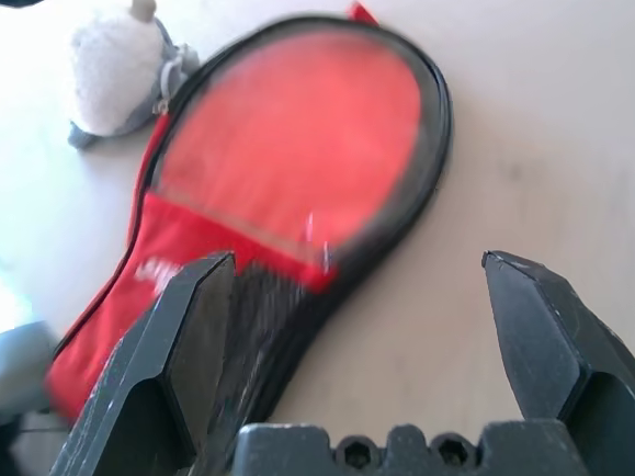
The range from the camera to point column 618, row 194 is 21.0cm.
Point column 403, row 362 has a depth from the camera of 20.4cm.
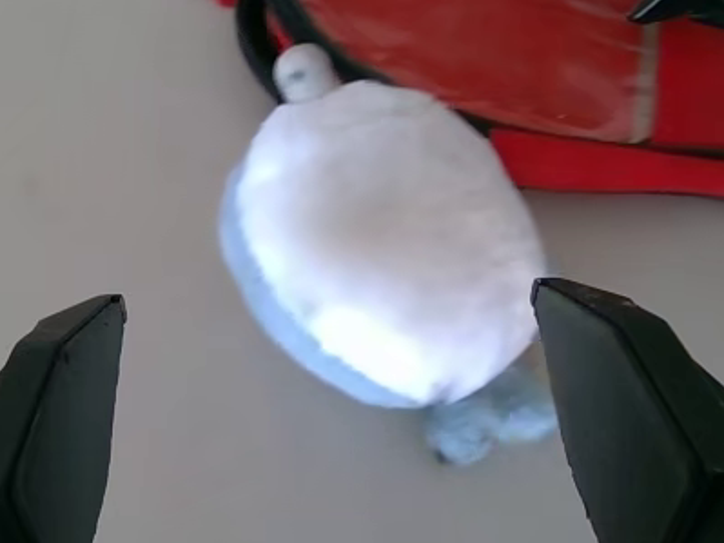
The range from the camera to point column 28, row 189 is 23.0cm.
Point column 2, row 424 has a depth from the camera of 7.9cm.
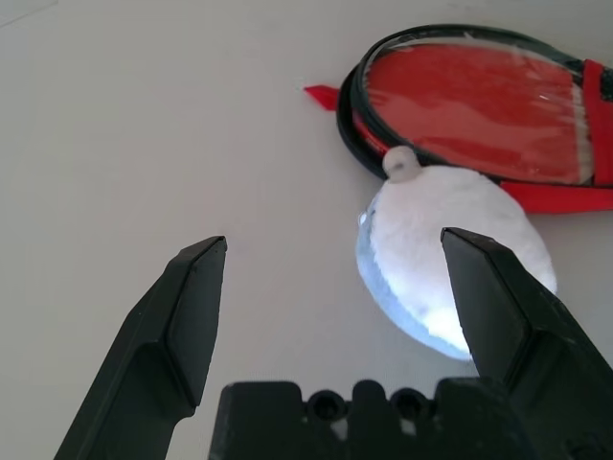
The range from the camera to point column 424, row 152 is 22.9cm.
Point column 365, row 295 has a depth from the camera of 20.6cm.
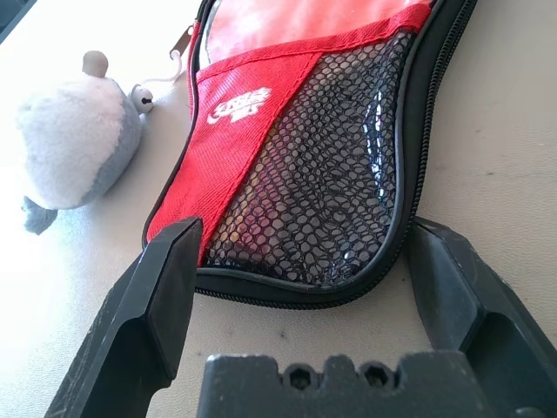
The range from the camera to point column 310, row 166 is 13.7cm.
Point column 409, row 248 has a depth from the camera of 11.7cm.
